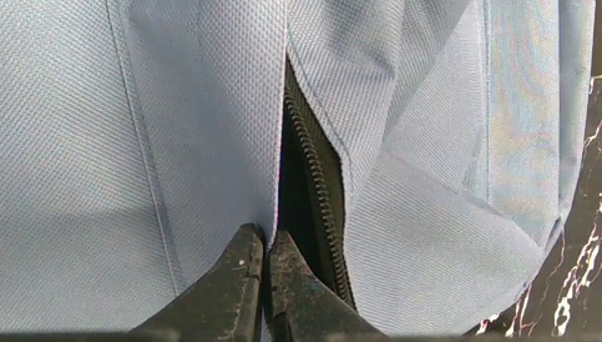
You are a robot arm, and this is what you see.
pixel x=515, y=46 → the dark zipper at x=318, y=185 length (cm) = 17.6
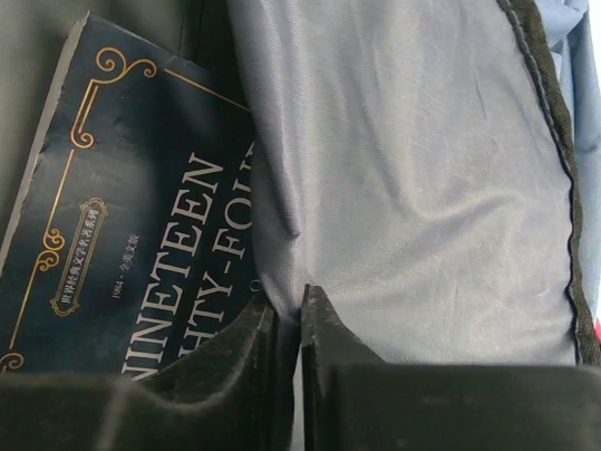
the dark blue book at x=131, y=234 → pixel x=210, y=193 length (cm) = 3.1
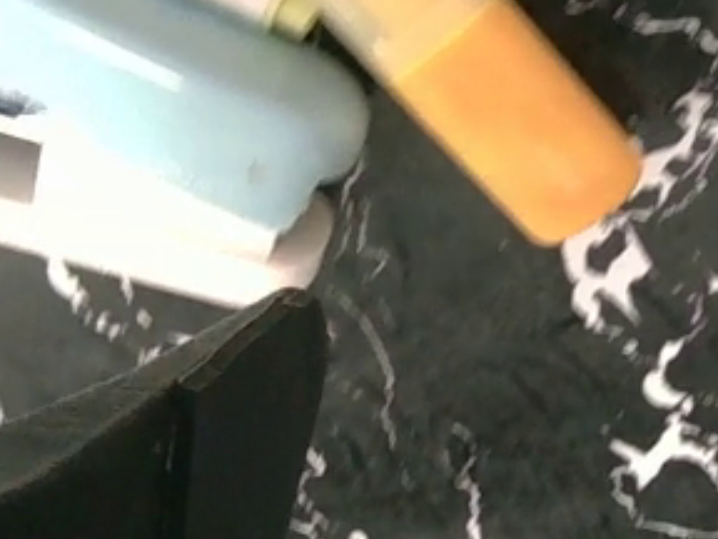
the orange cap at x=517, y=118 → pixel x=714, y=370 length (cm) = 7.8
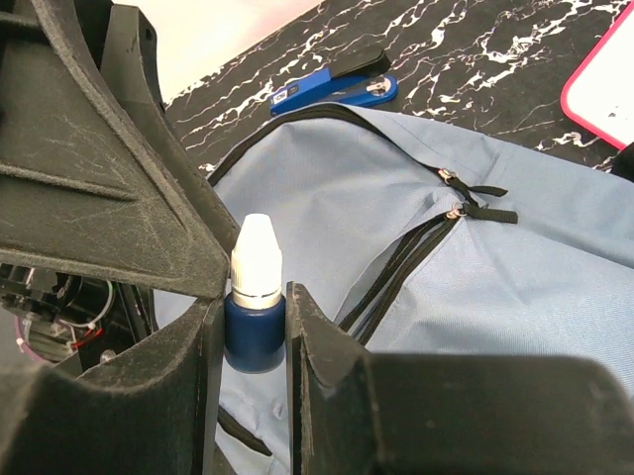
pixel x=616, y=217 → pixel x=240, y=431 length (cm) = 33.0
